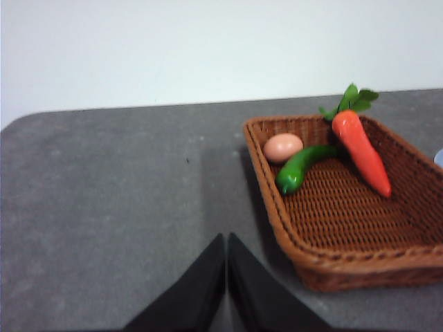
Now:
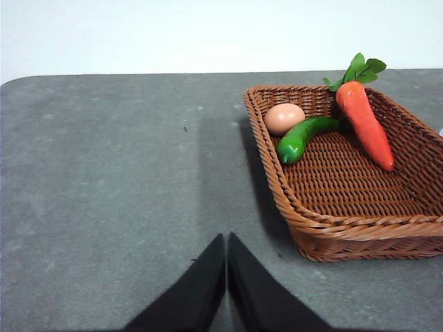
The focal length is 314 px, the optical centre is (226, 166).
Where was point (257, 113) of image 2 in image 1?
[256, 146]
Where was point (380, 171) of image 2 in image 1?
[378, 198]
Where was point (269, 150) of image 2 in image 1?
[268, 183]
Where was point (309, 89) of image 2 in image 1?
[306, 119]
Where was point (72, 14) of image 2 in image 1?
[77, 54]
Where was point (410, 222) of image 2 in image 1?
[405, 254]
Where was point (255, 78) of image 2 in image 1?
[254, 106]
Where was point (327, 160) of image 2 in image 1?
[326, 187]
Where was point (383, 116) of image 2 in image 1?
[379, 143]
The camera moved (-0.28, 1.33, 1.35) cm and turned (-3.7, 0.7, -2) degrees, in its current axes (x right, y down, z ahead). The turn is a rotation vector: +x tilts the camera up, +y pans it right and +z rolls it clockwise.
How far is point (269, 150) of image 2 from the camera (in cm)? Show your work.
Match in image 1: (268, 183)
Lens distortion: small
Without the rotation = (268, 183) rotated by (3.7, -0.7, 2) degrees = (264, 164)
Disparity in y = 164 − 150 = 14 px
Pixels from centre = 164 − 166 = -2 px
Depth = (focal length × move down − pixels from centre × move ahead) / disparity = (314 × 1.33 − (-2) × 1.35) / 14 = (417.62 − (-2.7)) / 14 = 420.32 / 14 = 30.0 cm
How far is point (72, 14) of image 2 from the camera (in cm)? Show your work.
Match in image 1: (77, 54)
Lens distortion: small
Without the rotation = (77, 54) rotated by (3.7, -0.7, 2) degrees = (73, 24)
Disparity in y = 24 − 14 = 10 px
Pixels from centre = 24 − 166 = -142 px
Depth = (focal length × move down − pixels from centre × move ahead) / disparity = (314 × 1.33 − (-142) × 1.35) / 10 = (417.62 − (-191.7)) / 10 = 609.32 / 10 = 60.9 cm
